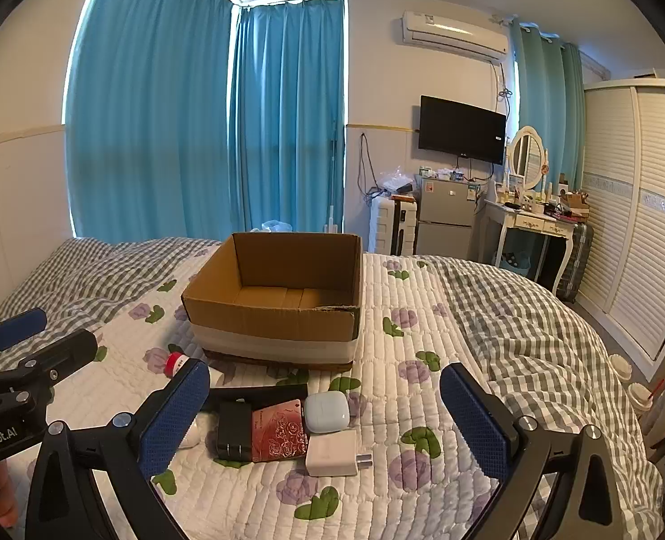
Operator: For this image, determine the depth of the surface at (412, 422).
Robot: roughly 255 mm
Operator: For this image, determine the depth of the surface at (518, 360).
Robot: roughly 297 mm
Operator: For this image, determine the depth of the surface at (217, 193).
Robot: roughly 1938 mm
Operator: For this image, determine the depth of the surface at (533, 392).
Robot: roughly 222 mm
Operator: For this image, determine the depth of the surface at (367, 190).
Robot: roughly 2124 mm
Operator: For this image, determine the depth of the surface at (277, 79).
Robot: roughly 1867 mm
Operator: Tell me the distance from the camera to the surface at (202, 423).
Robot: roughly 270 mm
